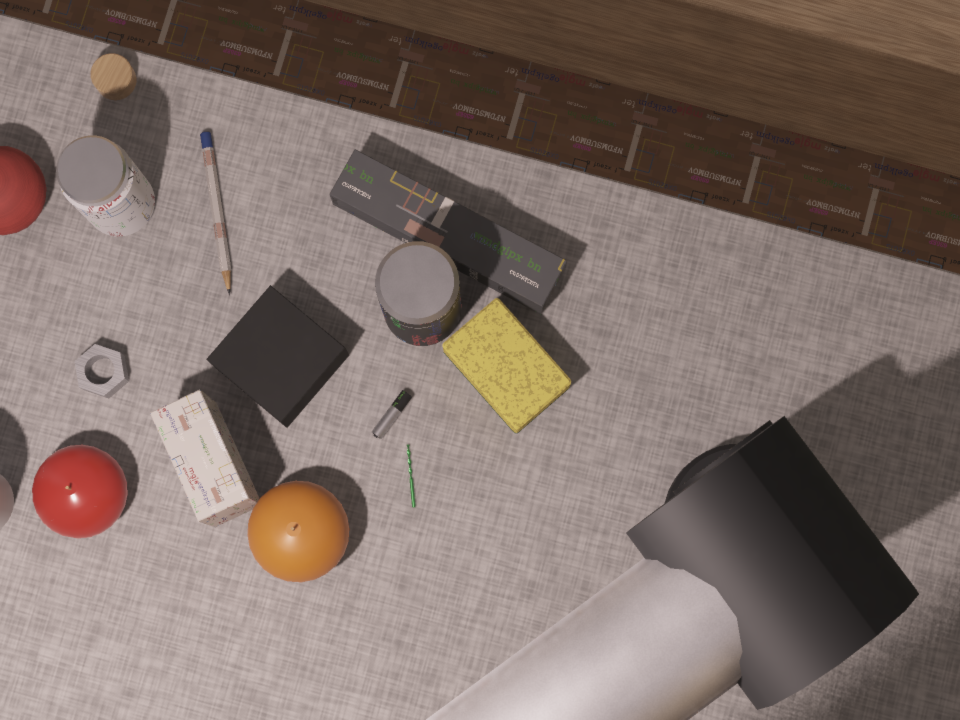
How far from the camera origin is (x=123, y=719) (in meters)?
1.48

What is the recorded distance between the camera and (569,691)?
79.7 centimetres

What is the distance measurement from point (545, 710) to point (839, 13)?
1331mm

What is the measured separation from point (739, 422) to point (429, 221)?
0.31 meters

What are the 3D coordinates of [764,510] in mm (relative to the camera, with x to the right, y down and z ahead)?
(125, 66, 789)

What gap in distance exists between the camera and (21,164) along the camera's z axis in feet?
4.87

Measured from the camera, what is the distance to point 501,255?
4.887 ft

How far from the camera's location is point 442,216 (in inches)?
58.83

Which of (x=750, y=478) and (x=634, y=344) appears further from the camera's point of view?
(x=634, y=344)

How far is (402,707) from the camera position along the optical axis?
58.15 inches

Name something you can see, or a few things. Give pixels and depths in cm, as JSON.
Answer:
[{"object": "box", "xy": [278, 356], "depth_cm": 147.3}, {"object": "cylinder", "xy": [113, 76], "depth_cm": 153.2}]

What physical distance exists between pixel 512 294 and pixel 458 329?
2.26 inches

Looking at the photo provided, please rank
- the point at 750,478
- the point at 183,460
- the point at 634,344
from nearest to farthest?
the point at 750,478 < the point at 183,460 < the point at 634,344

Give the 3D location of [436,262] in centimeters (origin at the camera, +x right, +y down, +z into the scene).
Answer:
(-3.4, -7.6, 140.6)

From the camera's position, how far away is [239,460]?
147.9 centimetres

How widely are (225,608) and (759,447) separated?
0.79 metres

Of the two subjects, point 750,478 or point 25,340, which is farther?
point 25,340

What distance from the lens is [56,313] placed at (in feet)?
5.00
